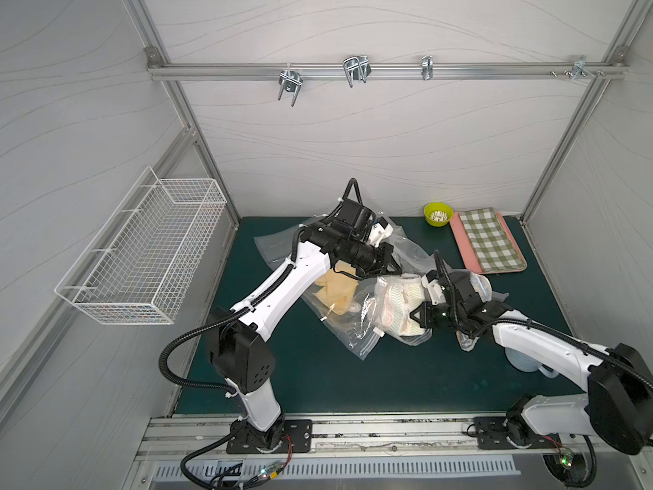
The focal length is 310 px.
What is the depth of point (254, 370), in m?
0.456
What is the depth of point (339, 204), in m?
0.641
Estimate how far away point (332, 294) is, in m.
0.971
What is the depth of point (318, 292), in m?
0.964
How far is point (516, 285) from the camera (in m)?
1.056
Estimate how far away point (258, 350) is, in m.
0.442
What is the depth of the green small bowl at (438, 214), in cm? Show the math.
Edge pixels: (423, 214), (454, 214)
True size ≈ 12.0 cm
Size in pixels = 454 − 423 = 31 px
Distance from the camera = focal length × true size ÷ size in pixels = 310 × 12.0 ÷ 31 = 120.0 cm
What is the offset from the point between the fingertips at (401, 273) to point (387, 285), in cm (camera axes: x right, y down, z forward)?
-3.7, 2.5, -4.0
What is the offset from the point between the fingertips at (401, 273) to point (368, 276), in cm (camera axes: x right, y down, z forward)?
-8.2, 0.4, -4.2
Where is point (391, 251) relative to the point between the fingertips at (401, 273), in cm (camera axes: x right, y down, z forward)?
-3.1, -5.5, -7.2
